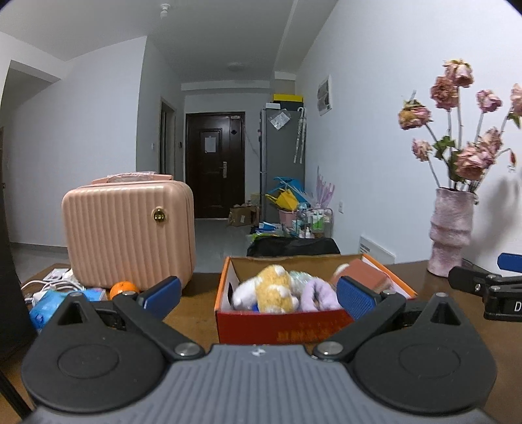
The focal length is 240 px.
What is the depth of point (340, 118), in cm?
185.0
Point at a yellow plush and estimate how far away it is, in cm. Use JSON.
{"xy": [274, 296], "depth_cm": 35.0}
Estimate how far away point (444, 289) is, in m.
0.47
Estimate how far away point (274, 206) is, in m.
3.13
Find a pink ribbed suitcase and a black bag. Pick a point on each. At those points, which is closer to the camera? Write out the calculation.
Pink ribbed suitcase: at (133, 231), depth: about 44.9 cm
Black bag: at (263, 246), depth: about 132.9 cm
Depths: 44.9 < 132.9
Answer: pink ribbed suitcase
